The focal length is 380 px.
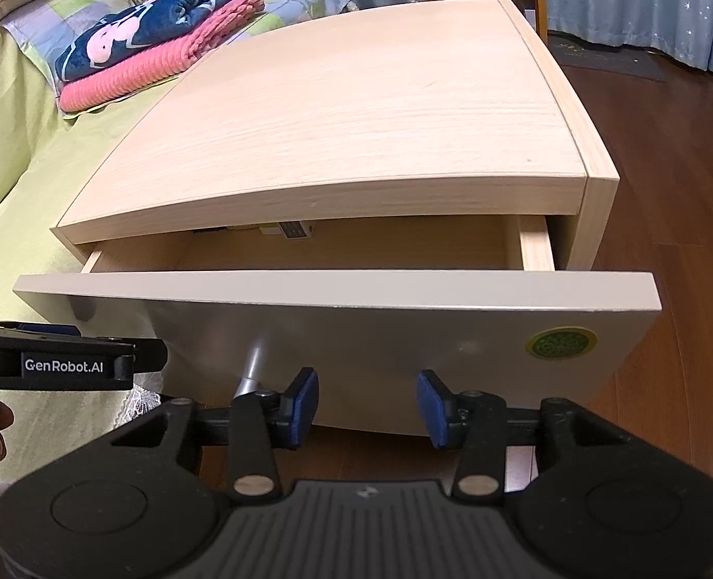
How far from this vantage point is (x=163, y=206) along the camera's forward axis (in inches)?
7.44

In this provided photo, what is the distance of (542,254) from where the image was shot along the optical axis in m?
0.15

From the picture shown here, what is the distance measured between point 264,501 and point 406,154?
144mm

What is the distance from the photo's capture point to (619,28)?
111.4 centimetres

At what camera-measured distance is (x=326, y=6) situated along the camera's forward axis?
927mm

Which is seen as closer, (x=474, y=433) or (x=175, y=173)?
(x=474, y=433)

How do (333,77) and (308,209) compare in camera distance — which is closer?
(308,209)

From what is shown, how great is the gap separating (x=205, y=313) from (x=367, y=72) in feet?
0.61

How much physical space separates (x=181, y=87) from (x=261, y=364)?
0.33 m

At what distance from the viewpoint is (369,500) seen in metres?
0.06

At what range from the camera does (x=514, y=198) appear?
0.15 meters

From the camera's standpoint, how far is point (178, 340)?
15.9cm

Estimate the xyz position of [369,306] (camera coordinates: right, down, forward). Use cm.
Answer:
(0.4, 0.5, 11.3)

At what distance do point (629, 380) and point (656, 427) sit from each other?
0.10 meters

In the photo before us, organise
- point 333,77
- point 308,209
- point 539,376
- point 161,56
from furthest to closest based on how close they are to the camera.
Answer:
point 161,56, point 333,77, point 308,209, point 539,376

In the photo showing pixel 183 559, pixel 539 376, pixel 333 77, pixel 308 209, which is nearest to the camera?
pixel 183 559

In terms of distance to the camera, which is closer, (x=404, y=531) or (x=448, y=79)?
(x=404, y=531)

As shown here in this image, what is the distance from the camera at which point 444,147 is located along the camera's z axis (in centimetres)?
15.8

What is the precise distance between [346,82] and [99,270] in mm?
230

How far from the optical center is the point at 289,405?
3.89 inches

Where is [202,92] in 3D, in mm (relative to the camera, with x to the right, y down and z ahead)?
(-139, -176, 297)

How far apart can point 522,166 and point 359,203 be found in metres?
0.07

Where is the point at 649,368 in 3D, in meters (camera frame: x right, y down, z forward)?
(0.525, 0.141, 0.545)
